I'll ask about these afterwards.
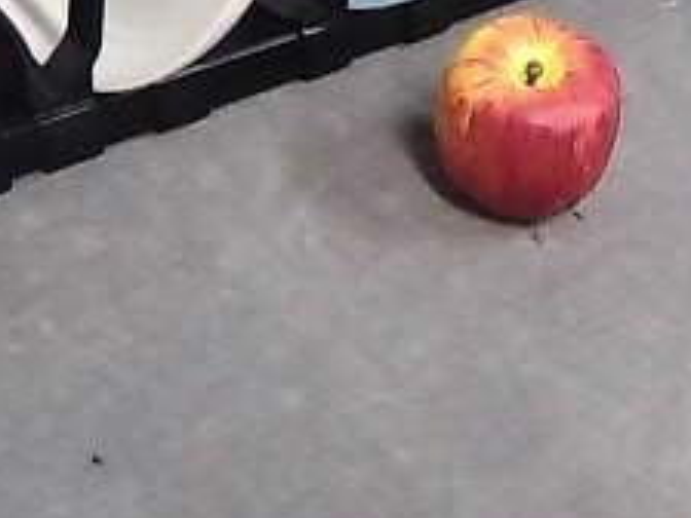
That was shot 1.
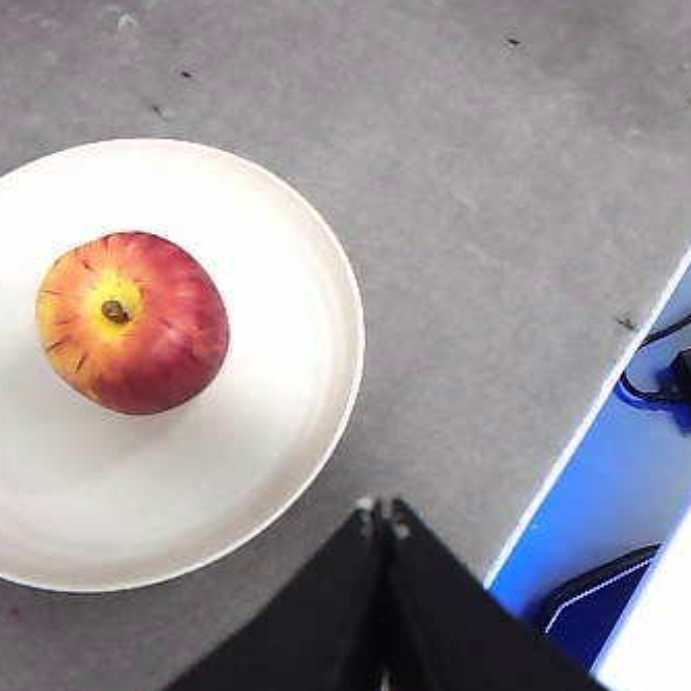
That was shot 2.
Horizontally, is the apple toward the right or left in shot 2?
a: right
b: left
b
